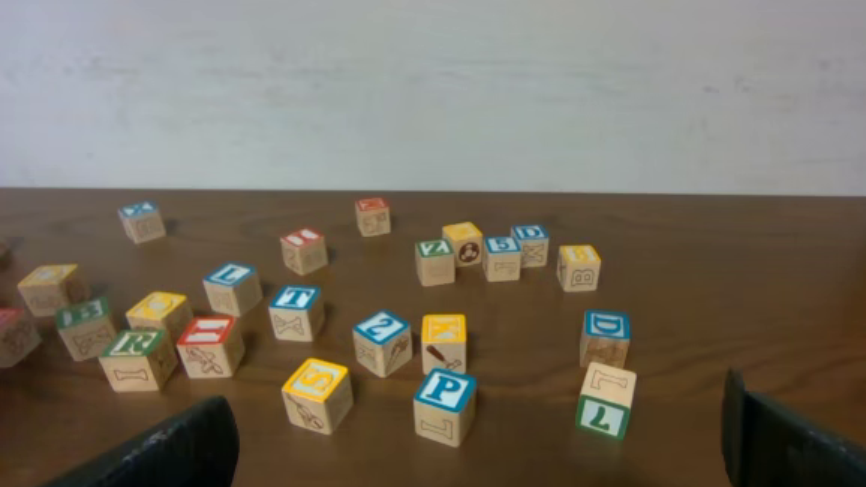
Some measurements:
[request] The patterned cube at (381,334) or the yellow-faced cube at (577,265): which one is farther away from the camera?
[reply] the yellow-faced cube
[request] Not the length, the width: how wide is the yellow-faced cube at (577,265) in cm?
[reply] 3.6 centimeters
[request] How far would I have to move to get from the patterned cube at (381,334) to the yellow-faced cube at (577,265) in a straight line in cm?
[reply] 18.5 centimeters
